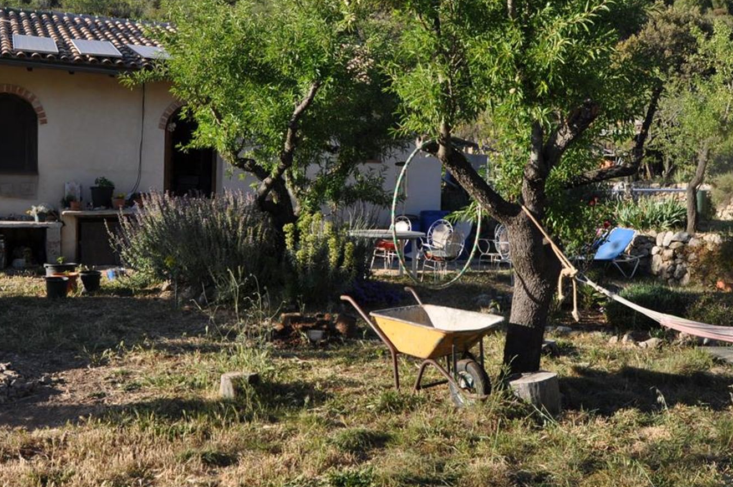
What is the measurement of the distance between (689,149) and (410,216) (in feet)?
16.4

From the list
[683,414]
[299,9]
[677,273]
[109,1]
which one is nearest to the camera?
[683,414]

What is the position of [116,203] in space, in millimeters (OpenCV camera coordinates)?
(-3914, -630, 12210)

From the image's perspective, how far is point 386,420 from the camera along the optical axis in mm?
4970

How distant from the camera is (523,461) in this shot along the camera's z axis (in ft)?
14.2

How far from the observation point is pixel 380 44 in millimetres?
8550

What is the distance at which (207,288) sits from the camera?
8524 millimetres

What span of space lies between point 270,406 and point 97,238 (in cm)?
763

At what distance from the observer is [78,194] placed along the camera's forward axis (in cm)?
1221

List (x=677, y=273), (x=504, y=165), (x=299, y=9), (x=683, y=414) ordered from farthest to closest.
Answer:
(x=677, y=273), (x=299, y=9), (x=504, y=165), (x=683, y=414)

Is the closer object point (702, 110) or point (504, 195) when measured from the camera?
point (504, 195)

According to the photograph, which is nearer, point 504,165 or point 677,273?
point 504,165

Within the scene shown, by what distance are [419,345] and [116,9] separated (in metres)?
27.4

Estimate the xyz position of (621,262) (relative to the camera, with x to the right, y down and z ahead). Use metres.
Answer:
(4.00, 0.30, 12.30)

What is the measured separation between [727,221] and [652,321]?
675 cm

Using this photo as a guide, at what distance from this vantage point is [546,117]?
16.4 feet

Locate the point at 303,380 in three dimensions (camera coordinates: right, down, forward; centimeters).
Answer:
(-46, 101, 580)

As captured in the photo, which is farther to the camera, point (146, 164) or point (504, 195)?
point (146, 164)

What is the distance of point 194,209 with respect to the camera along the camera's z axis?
863 centimetres

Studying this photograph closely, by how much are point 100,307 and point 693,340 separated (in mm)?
6001

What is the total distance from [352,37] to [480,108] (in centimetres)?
339

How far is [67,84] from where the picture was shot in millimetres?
12118

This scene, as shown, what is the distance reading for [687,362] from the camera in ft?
21.1
